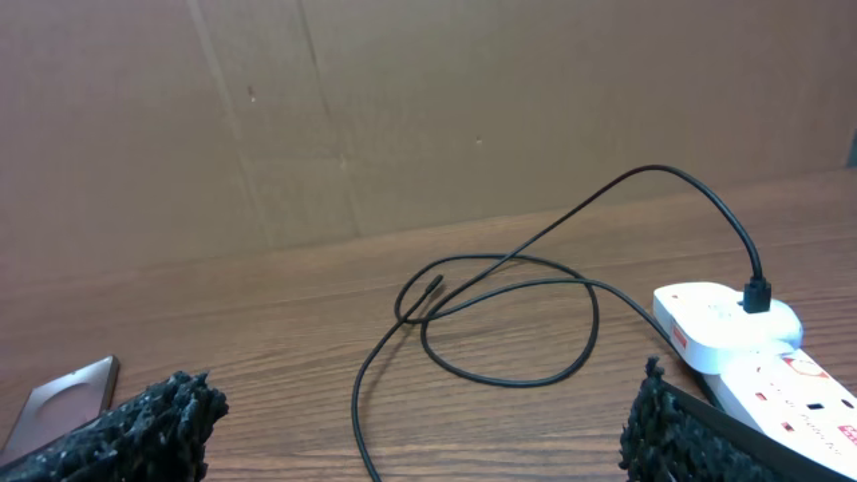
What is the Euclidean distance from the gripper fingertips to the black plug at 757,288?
28.4 cm.
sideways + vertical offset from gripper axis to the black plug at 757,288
Right by 21.5 cm; down by 7.4 cm.
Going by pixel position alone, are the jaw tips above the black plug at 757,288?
No.
